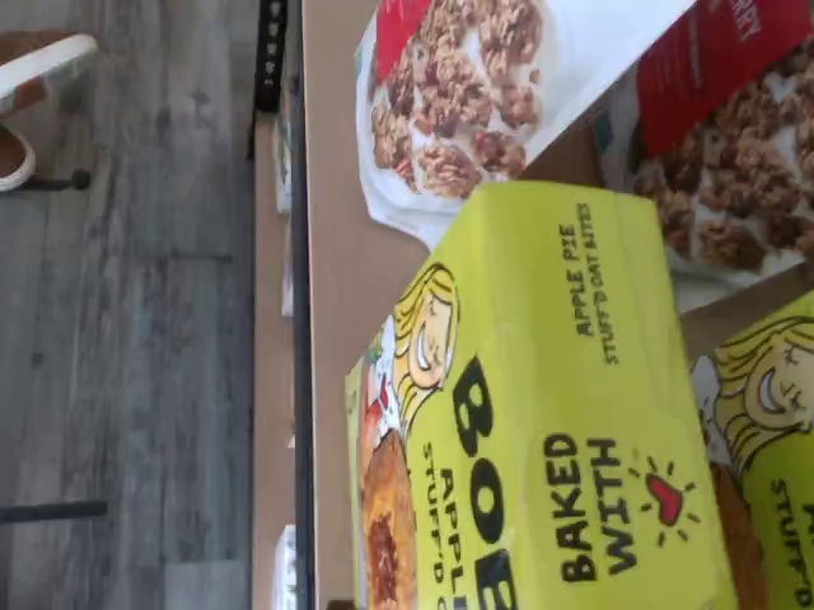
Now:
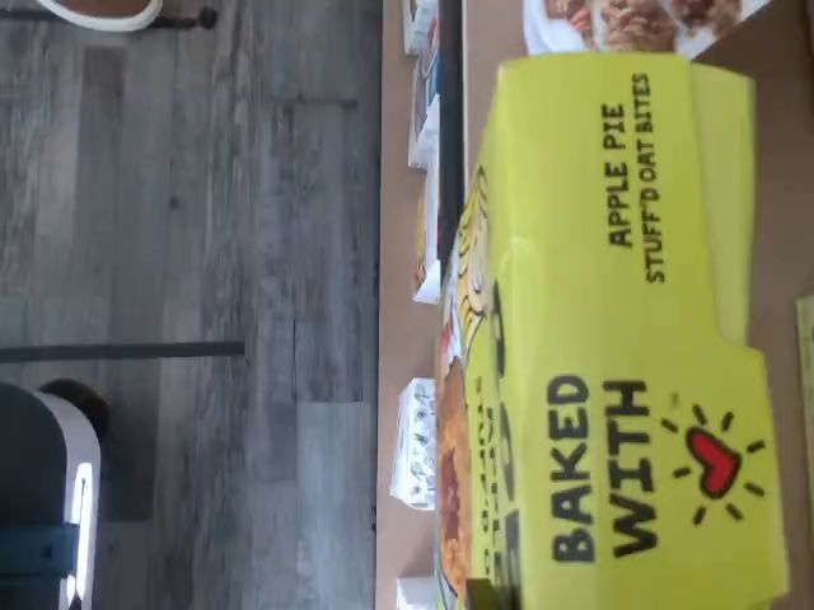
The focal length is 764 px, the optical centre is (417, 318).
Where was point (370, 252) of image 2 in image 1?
[245, 401]
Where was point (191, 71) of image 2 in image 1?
[62, 230]
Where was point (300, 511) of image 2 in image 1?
out of view
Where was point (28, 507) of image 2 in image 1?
out of view
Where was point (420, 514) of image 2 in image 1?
out of view
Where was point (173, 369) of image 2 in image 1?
[28, 534]
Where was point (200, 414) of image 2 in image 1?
[55, 584]
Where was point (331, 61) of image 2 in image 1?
[206, 220]
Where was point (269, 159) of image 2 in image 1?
[140, 312]
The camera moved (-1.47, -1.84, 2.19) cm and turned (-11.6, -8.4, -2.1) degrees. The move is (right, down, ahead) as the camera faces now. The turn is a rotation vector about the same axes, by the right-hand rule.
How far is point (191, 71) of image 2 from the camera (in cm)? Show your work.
In image 1: (62, 230)
Lens distortion: small
Corrected for the turn = (62, 230) rotated by (11.6, 8.4, 2.1) degrees = (184, 66)
Shift in x = 184 − 191 = -7 px, too small to triangulate
Depth by eye ≈ 106.8 cm
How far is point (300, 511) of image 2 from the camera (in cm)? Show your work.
In image 1: out of view, so can't triangulate
Depth by eye ≈ 96.3 cm
